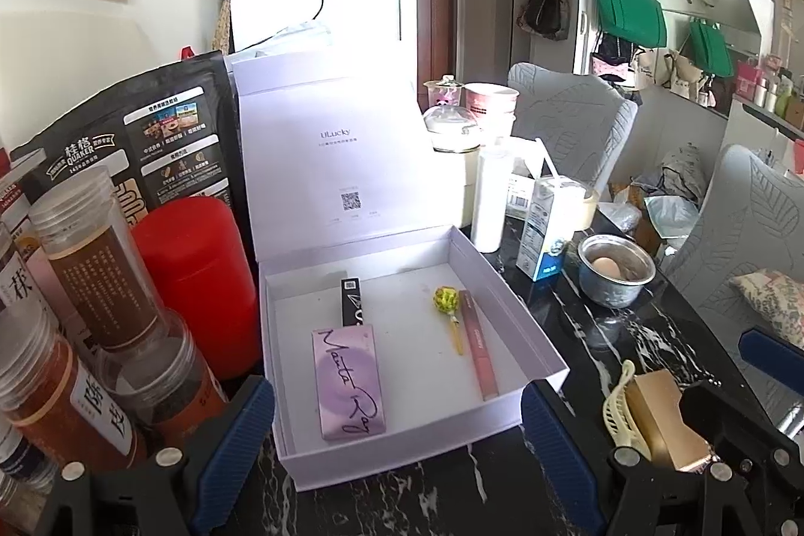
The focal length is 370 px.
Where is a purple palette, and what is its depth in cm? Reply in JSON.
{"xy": [348, 390], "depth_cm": 27.7}
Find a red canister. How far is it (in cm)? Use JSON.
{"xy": [192, 283], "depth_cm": 24.6}
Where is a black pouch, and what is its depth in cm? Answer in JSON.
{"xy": [155, 144], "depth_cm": 28.1}
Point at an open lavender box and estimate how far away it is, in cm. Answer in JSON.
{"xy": [395, 439], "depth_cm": 23.1}
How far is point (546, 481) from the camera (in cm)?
24.1
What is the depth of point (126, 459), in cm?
15.5
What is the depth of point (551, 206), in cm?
36.2
